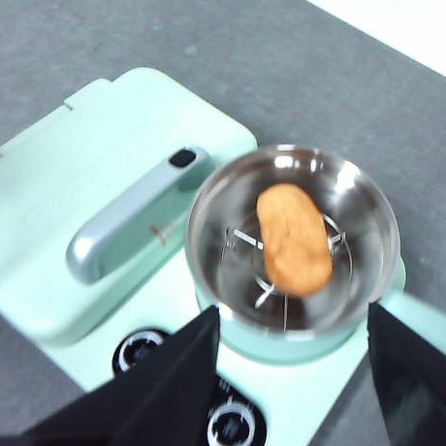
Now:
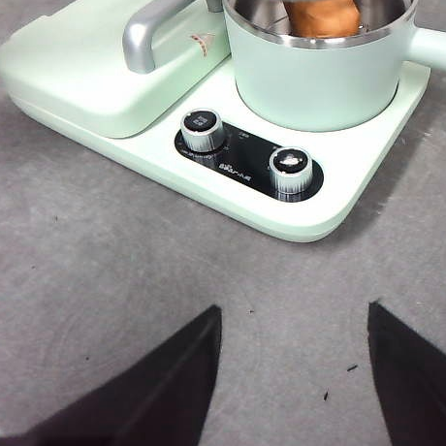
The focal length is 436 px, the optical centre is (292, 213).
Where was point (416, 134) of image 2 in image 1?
hidden
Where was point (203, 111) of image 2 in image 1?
[145, 340]
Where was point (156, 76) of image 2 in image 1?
[99, 289]
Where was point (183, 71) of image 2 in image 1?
[135, 271]
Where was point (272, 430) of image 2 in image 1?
out of view
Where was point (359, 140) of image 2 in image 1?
[312, 384]
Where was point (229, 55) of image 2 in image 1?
hidden
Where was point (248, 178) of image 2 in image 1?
hidden
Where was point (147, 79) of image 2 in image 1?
[88, 294]
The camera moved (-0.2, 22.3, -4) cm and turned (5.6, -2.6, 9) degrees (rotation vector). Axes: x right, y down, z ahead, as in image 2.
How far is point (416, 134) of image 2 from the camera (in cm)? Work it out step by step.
In image 1: hidden, so can't triangulate
Depth by eye ≈ 45.0 cm
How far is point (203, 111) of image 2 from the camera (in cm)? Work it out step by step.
In image 1: (145, 340)
Lens distortion: small
With the camera's turn undone = (145, 340) rotated by (-5.6, 2.6, -9) degrees = (187, 406)
Shift in y = 406 - 111 = 295 px
Pixels from centre = 406 - 213 = 193 px
Depth = (focal length × move down - pixels from centre × move ahead) / shift = (436 × 22.3 - 193 × (-4)) / 295 = (9722.8 - (-772)) / 295 = 10494.8 / 295 = 35.6 cm
